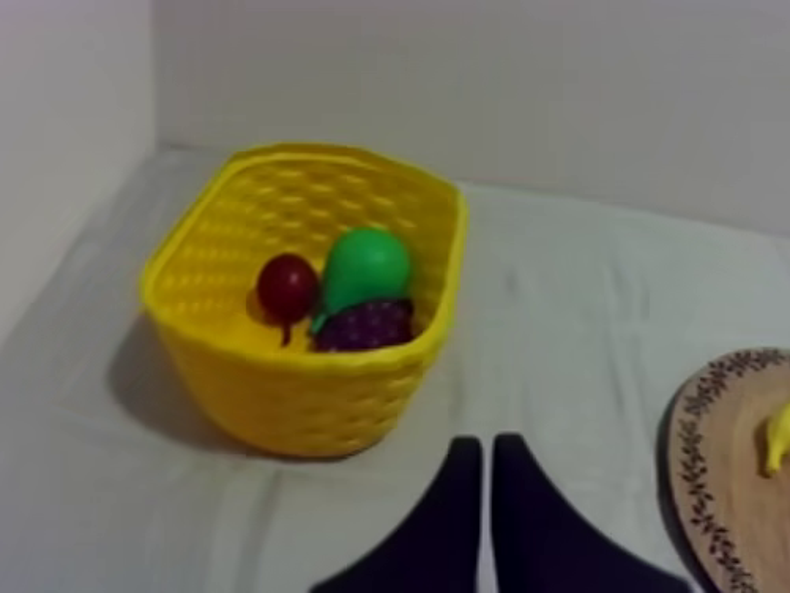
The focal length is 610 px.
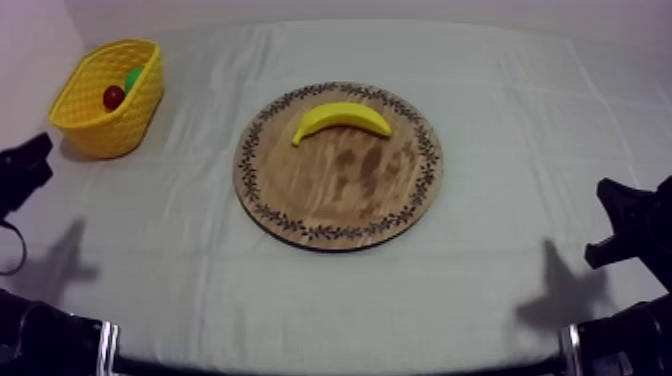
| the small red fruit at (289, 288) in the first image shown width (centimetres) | 4.8 |
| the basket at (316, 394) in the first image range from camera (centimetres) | 30.7 |
